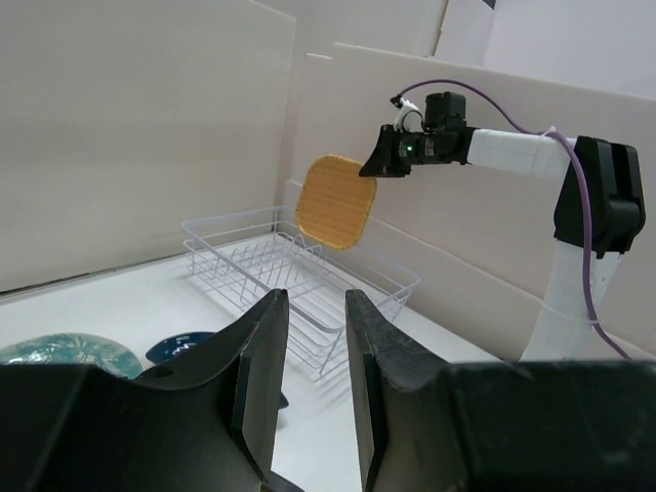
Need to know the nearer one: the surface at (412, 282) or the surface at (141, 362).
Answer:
The surface at (141, 362).
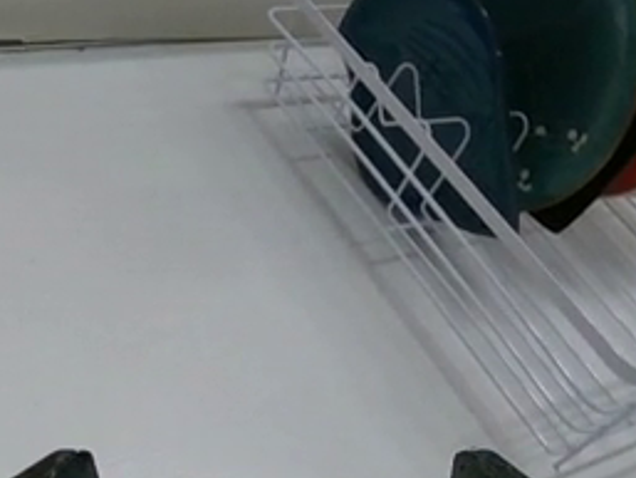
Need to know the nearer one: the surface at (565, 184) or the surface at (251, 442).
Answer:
The surface at (251, 442).
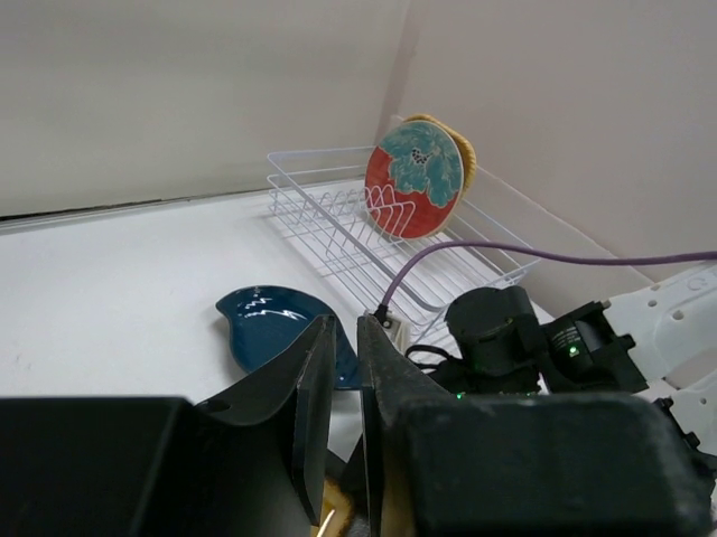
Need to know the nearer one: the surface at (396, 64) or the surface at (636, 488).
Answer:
The surface at (636, 488).
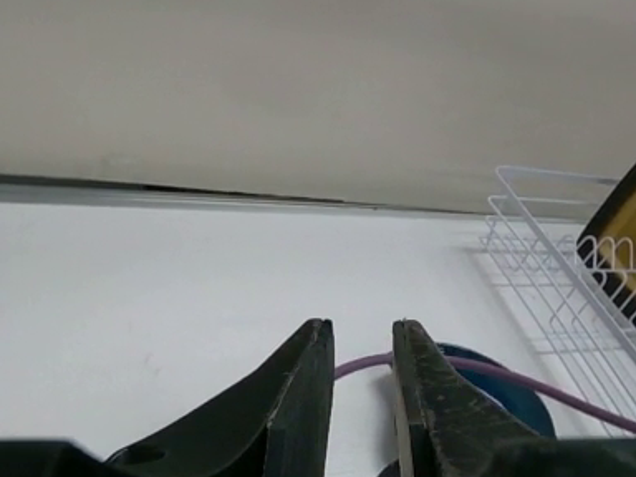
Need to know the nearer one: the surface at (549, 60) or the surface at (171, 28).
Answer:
The surface at (171, 28).
